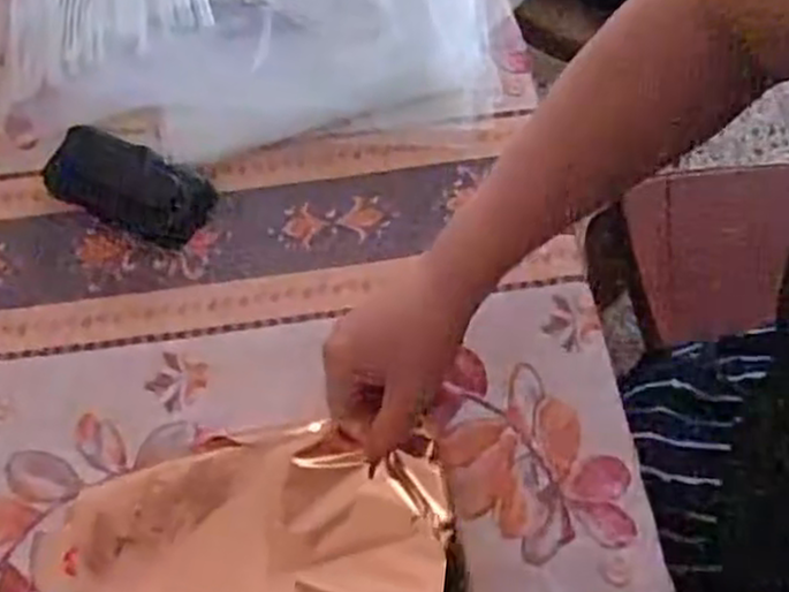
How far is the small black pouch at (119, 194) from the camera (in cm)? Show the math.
Edges: (54, 153), (207, 222)
Physical span ≈ 11.0 cm
Apparent span = √((207 - 54)² + (222 - 153)²) = 168 px
Focal length ≈ 860 px
Depth = focal length · physical span / apparent span = 860 · 11.0 / 168 = 56.3 cm
